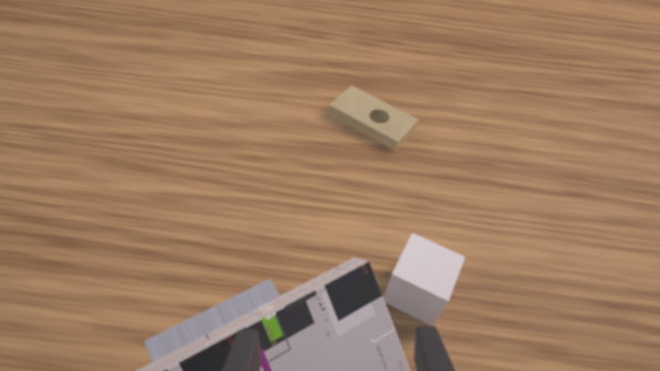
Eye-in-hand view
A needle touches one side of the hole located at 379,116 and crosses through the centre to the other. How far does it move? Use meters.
0.015
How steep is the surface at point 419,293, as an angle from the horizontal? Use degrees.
89
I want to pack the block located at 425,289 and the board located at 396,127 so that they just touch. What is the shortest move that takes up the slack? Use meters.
0.092
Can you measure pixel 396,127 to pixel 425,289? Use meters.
0.142
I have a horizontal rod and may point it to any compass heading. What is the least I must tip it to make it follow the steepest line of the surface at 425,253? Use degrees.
0
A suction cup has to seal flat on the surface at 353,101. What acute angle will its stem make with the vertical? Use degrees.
0
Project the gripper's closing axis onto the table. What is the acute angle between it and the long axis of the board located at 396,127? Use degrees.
36
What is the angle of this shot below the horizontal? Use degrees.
50
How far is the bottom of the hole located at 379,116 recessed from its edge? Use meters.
0.008
